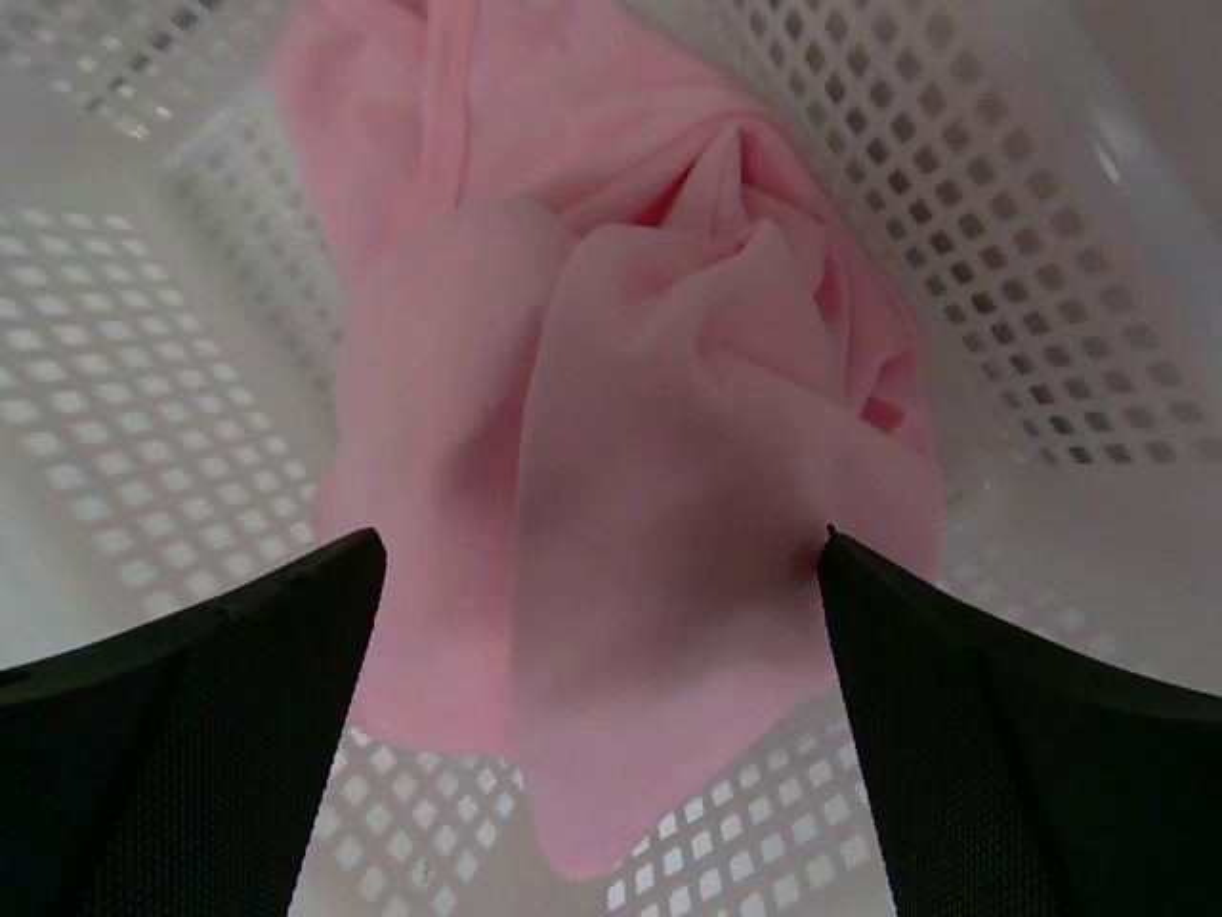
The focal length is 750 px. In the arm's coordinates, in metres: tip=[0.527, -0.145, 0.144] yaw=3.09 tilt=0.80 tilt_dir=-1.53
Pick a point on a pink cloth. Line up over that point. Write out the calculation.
Pink cloth: at (631, 367)
Where the gripper would land: (601, 545)
Offset right in the picture ≈ 0.006 m
Offset up in the picture ≈ 0.035 m
Picture right, in the arm's axes = (cos(yaw), sin(yaw)) = (cos(3.09), sin(3.09)) = (-0.999, 0.052)
Picture up, in the arm's axes = (-sin(yaw), cos(yaw)) = (-0.052, -0.999)
Move = offset right × picture right + offset up × picture up = 0.006 × (-0.999, 0.052) + 0.035 × (-0.052, -0.999) = (-0.008, -0.035) m
Goal = tip + move = (0.527, -0.145) + (-0.008, -0.035) = (0.519, -0.180) m
Distance to move = √((-0.008)² + (-0.035)²) = 0.036 m
Lined up already (within 0.02 m)? 0.036 ≥ 0.02, so no
